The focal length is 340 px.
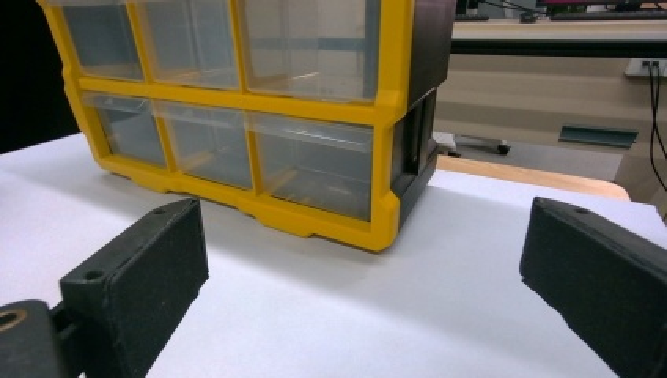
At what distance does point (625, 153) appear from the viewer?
46.65 inches

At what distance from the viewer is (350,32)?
217 mm

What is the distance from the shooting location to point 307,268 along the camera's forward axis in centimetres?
26.4

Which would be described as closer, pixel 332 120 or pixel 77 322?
pixel 77 322

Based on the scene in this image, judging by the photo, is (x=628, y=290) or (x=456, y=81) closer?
(x=628, y=290)

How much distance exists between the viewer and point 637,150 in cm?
116.0

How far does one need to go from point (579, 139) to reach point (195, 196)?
4.474 ft

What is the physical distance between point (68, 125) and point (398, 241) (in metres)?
1.493

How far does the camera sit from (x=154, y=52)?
312 mm

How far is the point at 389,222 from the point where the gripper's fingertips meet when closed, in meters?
0.146

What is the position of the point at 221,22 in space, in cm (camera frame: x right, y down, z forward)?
(-8.6, -12.8, 26.2)

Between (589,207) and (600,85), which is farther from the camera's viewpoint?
(600,85)

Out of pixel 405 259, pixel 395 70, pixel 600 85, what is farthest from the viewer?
pixel 600 85

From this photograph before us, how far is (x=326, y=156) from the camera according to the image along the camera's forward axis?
0.271 m

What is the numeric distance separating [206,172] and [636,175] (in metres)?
1.760

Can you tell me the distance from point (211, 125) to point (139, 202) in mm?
143

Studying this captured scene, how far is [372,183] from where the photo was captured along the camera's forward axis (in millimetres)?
253

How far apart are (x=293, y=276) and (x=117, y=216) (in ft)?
0.692

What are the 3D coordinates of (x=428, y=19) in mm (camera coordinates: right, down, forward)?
(65, -114, 230)

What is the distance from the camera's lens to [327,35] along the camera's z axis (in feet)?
0.741

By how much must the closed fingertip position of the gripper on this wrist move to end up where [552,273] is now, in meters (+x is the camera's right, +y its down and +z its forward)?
(0.045, 0.014, -0.029)

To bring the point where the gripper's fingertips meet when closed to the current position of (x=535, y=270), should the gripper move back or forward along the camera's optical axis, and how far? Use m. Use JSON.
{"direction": "back", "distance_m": 0.024}

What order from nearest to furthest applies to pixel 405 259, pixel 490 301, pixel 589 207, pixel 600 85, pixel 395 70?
pixel 395 70 → pixel 490 301 → pixel 405 259 → pixel 589 207 → pixel 600 85

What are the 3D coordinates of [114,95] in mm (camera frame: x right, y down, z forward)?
(-233, -100, 362)

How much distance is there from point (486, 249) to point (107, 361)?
0.899 feet

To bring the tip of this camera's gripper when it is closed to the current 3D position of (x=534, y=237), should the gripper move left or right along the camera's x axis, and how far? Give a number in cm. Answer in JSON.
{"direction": "right", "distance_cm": 4.3}

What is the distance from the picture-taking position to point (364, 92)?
9.00 inches
